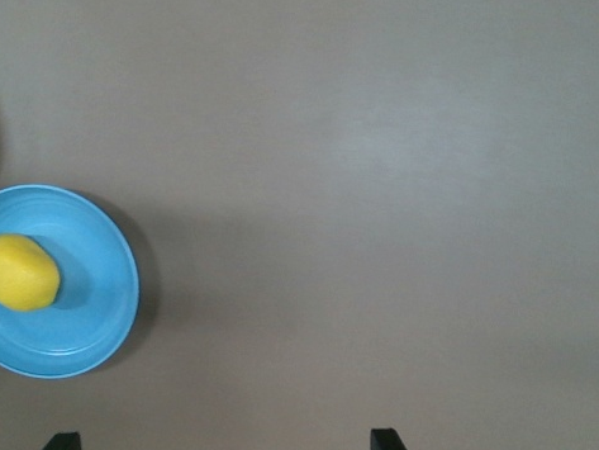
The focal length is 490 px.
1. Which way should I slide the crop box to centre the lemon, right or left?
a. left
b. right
a. left
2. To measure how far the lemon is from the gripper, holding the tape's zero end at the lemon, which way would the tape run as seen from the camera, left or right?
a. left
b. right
b. right
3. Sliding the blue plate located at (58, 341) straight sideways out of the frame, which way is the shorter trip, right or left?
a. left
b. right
a. left
